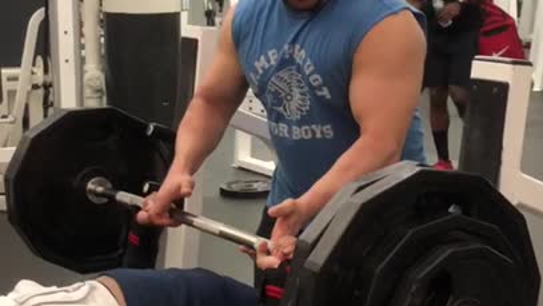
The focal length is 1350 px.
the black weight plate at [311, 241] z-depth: 2638 mm
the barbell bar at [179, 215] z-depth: 3791 mm
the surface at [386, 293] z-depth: 2700 mm
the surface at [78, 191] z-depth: 4225 mm
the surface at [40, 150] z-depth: 4121 mm
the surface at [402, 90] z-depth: 3481 mm
